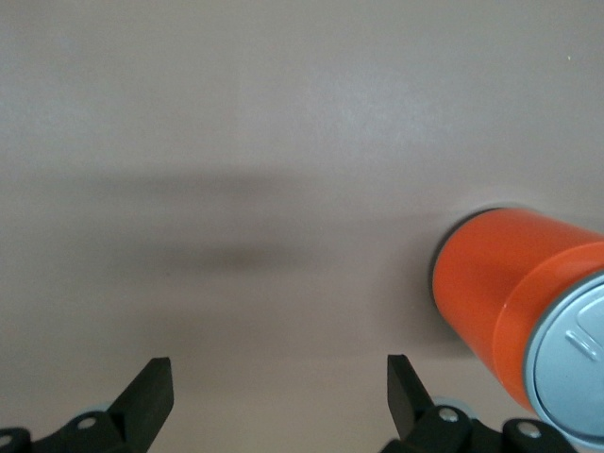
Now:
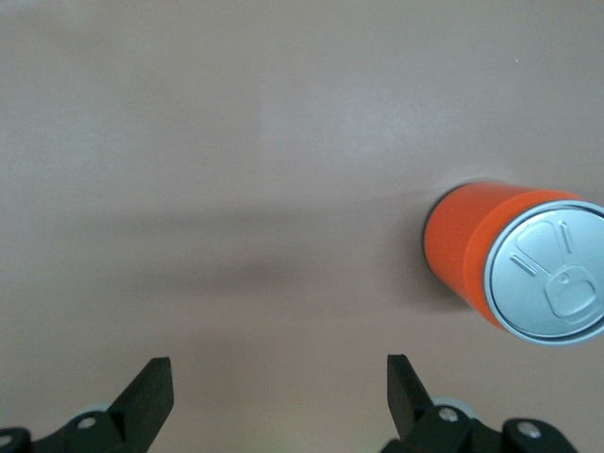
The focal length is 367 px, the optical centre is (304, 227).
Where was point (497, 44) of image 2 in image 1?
[548, 34]
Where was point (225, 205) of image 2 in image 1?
[186, 216]
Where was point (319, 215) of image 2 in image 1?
[305, 236]
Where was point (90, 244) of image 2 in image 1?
[10, 256]
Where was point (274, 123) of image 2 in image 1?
[253, 115]
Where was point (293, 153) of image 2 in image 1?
[277, 156]
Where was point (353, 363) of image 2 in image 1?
[335, 411]
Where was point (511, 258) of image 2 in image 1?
[566, 336]
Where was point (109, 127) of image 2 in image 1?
[34, 106]
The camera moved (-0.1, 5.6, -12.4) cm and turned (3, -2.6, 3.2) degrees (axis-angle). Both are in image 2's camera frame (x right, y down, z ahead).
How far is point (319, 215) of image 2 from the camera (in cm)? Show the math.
Same point in image 1: (305, 236)
Lens distortion: small
Without the rotation = (305, 236) rotated by (-3, 2.6, -3.2) degrees = (323, 255)
Parallax in y = 255 - 215 = 40 px
Pixels from centre = 255 - 227 = 28 px
Depth = (focal length * move down - pixels from centre * move ahead) / parallax = (367 * 5.6 - 28 * (-12.4)) / 40 = (2055.2 - (-347.2)) / 40 = 2402.4 / 40 = 60.1 cm
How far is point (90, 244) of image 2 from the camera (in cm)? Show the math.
Same point in image 1: (10, 256)
Lens distortion: small
Without the rotation = (10, 256) rotated by (-3, 2.6, -3.2) degrees = (37, 290)
Parallax in x = 37 - 90 = -53 px
Pixels from centre = 37 - 304 = -267 px
Depth = (focal length * move right - pixels from centre * move ahead) / parallax = (367 * (-0.1) - (-267) * (-12.4)) / (-53) = (-36.7 - 3310.8) / (-53) = -3347.5 / (-53) = 63.2 cm
